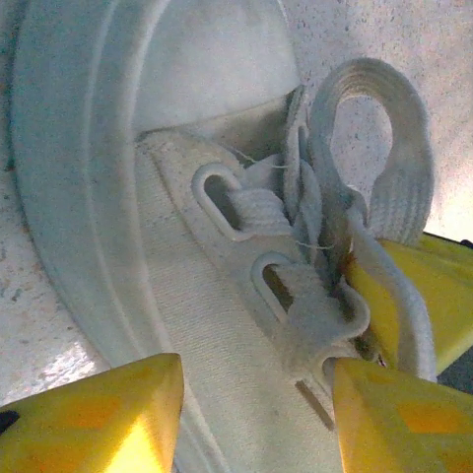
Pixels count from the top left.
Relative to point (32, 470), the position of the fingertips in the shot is higher.
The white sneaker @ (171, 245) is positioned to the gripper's left.
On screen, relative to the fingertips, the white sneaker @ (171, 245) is higher.
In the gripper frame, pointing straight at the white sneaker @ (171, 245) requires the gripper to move up.
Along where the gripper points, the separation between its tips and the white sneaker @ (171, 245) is 1.0 in.
